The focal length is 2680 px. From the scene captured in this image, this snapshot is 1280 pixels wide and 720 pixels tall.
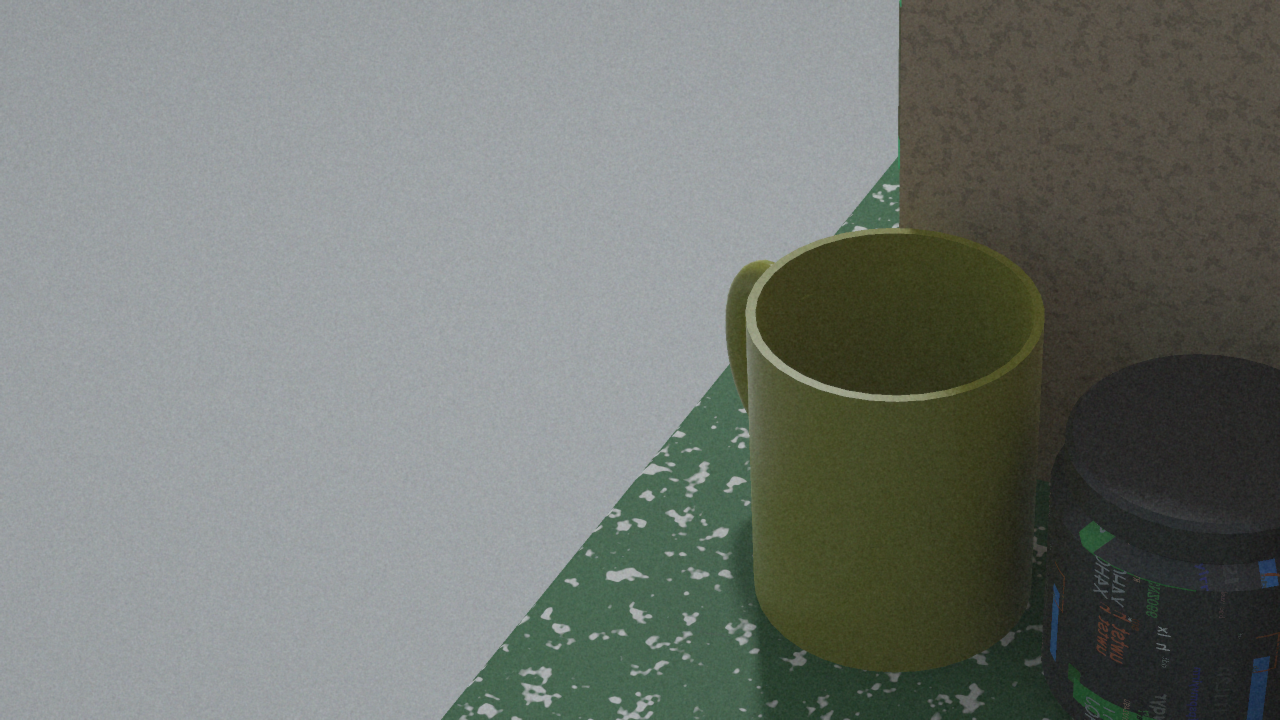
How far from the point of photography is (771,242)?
91.35 inches

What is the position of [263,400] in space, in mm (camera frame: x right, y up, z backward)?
(-305, -33, -2174)

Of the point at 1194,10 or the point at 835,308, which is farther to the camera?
the point at 835,308

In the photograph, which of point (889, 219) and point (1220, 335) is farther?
point (889, 219)

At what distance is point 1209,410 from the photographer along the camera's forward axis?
0.779 m

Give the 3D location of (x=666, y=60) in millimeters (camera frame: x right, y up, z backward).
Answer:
(26, 288, -2580)

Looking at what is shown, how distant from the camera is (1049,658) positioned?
81.1cm

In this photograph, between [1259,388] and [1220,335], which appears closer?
[1259,388]

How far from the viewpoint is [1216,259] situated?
2.708ft

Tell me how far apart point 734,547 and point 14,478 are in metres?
1.330

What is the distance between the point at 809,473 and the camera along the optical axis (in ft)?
2.620

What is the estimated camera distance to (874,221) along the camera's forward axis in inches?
40.79

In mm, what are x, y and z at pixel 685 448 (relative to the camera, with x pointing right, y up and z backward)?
(16, -31, -929)

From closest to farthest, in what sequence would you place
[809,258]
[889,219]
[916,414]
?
[916,414] < [809,258] < [889,219]

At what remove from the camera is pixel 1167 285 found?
83.9 centimetres

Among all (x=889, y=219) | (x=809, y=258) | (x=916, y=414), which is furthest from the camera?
(x=889, y=219)

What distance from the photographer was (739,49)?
2590mm

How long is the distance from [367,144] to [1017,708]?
1.733m

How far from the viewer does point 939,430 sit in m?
0.778

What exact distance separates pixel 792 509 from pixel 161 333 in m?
1.513

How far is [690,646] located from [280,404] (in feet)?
4.452

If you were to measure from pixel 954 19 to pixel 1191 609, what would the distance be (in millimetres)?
194

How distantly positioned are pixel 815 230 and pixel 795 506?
153.2 centimetres
